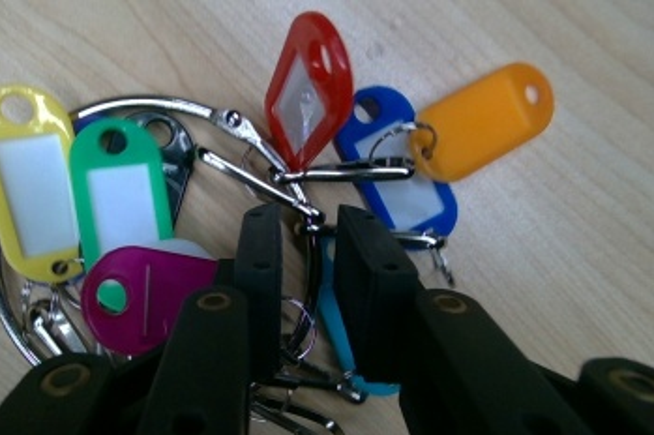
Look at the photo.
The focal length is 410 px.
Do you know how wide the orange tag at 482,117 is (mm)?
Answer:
Best guess: 22 millimetres.
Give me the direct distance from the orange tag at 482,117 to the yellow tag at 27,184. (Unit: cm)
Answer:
Roughly 12.0 centimetres.
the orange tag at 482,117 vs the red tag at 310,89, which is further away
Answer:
The orange tag is more distant.
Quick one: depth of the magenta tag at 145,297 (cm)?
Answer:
The magenta tag at 145,297 sits about 9.6 centimetres away.
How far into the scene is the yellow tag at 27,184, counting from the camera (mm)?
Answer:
I'd estimate 97 millimetres.
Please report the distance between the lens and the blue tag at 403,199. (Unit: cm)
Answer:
Maybe 11.4 centimetres.
